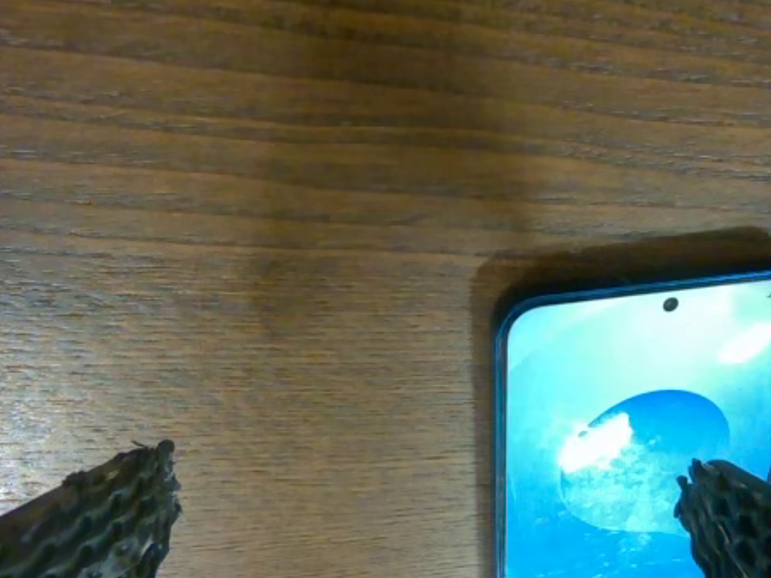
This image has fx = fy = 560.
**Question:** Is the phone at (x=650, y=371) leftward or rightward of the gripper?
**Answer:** My answer: right.

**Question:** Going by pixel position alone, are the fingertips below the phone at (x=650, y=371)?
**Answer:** Yes.

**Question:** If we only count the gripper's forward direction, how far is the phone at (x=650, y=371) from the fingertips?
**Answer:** About 1.3 in.

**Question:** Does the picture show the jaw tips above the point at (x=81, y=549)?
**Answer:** Yes.

